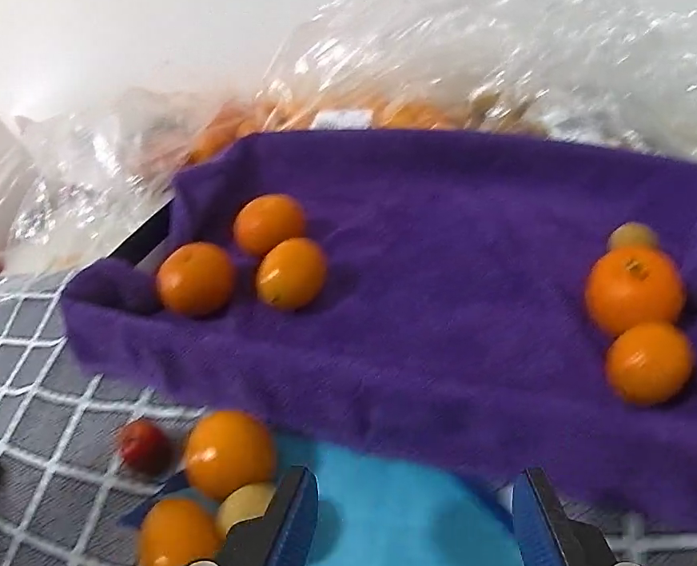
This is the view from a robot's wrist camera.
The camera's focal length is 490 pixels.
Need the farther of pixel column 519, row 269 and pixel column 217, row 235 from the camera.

pixel column 217, row 235

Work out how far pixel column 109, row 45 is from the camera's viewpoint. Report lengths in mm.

498

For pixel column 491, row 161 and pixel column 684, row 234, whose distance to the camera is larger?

pixel column 491, row 161

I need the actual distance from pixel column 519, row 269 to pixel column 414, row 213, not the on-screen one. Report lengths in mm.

81

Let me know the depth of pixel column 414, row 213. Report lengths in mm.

289

